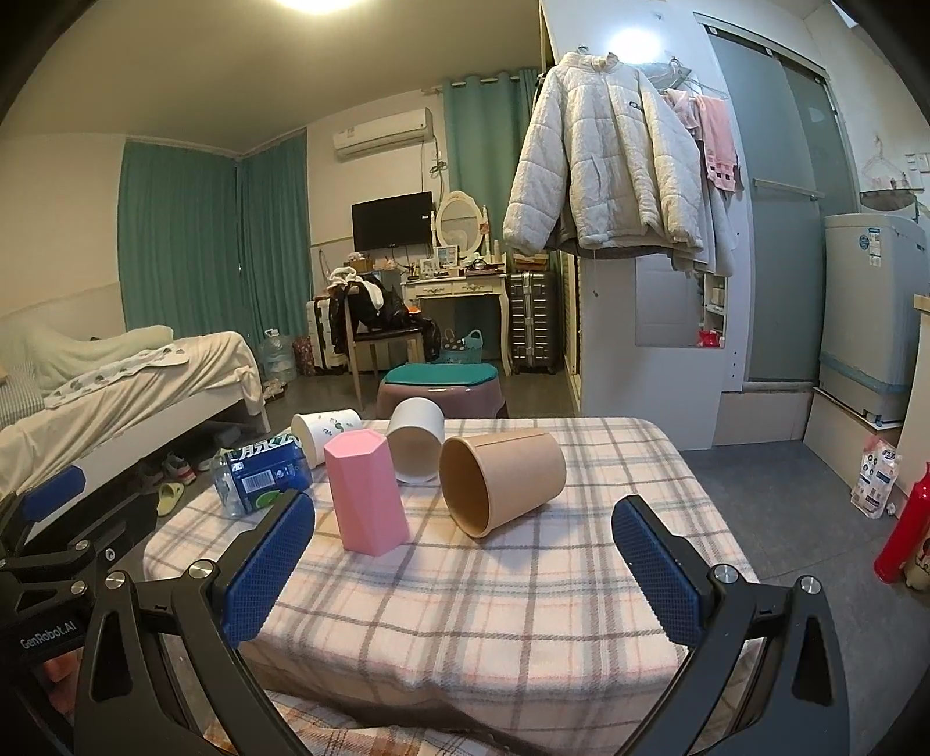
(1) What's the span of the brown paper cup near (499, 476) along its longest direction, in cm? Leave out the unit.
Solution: 11.5
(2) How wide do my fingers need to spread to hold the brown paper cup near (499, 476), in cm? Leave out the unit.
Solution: 7.4
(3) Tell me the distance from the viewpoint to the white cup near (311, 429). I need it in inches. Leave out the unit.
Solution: 15.8
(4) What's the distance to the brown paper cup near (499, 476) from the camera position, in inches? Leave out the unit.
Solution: 10.5
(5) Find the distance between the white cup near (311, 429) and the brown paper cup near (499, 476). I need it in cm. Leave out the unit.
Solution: 24.9
